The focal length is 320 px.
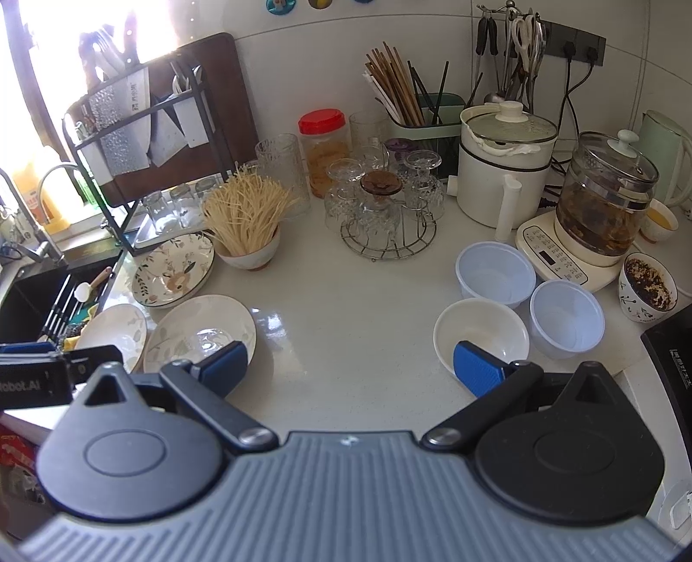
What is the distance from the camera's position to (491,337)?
0.394m

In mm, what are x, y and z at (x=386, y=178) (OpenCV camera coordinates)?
(49, -128, 443)

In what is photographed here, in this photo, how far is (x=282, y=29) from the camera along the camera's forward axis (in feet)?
1.585

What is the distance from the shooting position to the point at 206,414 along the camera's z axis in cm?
6.3

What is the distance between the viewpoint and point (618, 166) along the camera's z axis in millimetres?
309

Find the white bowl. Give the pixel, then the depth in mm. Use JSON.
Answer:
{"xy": [482, 335], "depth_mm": 399}

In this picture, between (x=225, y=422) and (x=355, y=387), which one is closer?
(x=225, y=422)

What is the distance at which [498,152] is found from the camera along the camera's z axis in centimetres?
43.6

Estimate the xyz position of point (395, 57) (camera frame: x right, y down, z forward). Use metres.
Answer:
(0.087, -0.414, 0.529)

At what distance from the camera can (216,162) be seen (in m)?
0.512

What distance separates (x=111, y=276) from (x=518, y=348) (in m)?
0.784

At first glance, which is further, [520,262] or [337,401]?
[520,262]

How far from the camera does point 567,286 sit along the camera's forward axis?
390 millimetres

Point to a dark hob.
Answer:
(675, 372)

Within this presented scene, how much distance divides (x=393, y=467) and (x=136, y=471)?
1.82 inches

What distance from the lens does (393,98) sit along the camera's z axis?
0.517m

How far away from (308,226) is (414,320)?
279 millimetres

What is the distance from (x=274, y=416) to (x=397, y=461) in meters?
0.359

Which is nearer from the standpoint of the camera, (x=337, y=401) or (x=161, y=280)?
(x=337, y=401)
